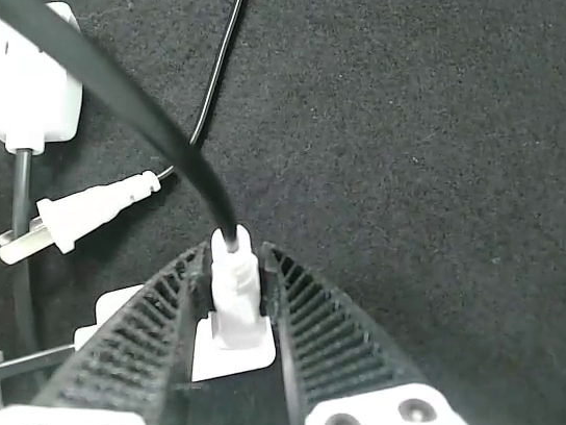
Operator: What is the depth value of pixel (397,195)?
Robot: 17.1 cm.
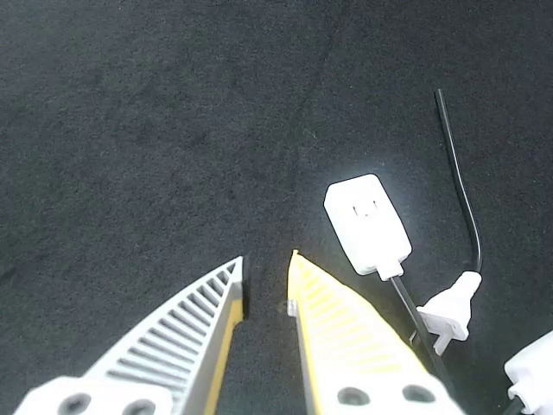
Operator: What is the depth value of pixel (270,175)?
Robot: 23.9 cm.
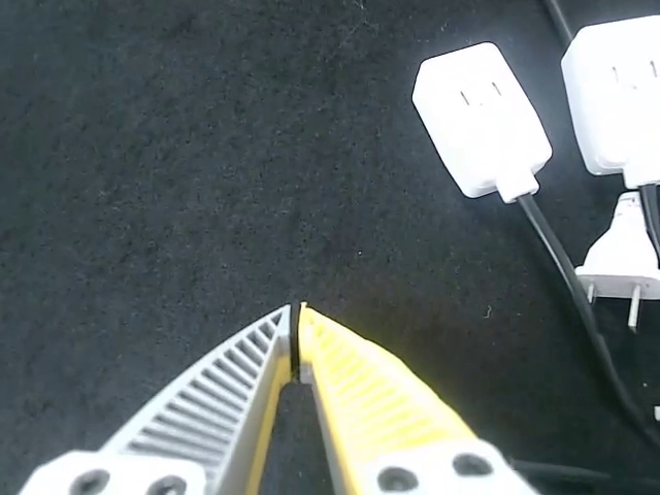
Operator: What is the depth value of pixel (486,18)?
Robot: 19.0 cm.
